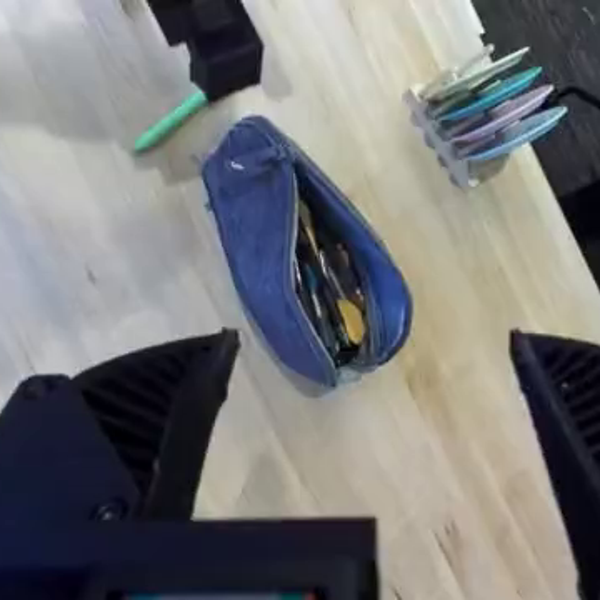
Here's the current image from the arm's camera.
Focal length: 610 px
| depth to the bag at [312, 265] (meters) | 0.52 |
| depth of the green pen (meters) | 0.51 |
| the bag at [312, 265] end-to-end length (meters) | 0.23 |
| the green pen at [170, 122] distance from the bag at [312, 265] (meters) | 0.17 |
